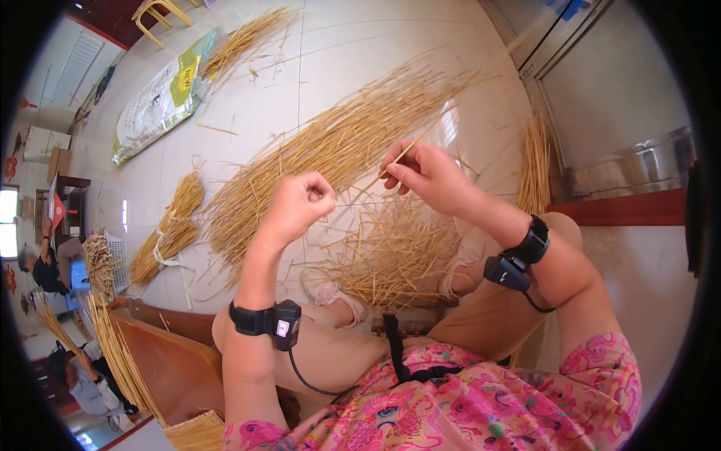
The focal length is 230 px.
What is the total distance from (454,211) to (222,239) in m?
0.764

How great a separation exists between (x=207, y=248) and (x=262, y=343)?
0.689 m

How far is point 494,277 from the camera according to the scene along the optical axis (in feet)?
0.765

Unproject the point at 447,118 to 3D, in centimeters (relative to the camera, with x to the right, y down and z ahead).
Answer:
(85.1, -89.4, 179.6)

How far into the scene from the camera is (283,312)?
0.261m

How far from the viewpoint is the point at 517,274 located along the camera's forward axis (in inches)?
8.94

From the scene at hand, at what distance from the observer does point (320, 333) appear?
15.85 inches

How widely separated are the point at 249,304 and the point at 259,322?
0.090 feet

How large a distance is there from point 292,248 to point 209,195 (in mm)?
418

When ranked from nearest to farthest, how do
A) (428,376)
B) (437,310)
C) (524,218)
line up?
(524,218) < (428,376) < (437,310)

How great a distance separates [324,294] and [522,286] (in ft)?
1.753

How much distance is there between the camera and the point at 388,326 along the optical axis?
1.567 feet

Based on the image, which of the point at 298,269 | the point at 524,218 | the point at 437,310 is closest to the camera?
the point at 524,218

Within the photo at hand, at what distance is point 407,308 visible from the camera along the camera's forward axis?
656 millimetres

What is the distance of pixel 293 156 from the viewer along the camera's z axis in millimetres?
703

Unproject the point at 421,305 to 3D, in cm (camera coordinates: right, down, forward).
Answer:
(21.1, 26.3, 65.2)

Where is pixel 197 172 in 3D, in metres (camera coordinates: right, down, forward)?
(-0.625, -0.191, 0.770)

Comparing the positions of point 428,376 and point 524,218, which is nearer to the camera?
point 524,218

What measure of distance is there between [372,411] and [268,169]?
71.6 centimetres

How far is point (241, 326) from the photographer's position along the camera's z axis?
0.249 metres

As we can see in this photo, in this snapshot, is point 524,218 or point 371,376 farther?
point 371,376

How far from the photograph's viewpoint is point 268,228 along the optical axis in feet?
0.869

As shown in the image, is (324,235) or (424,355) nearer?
(424,355)
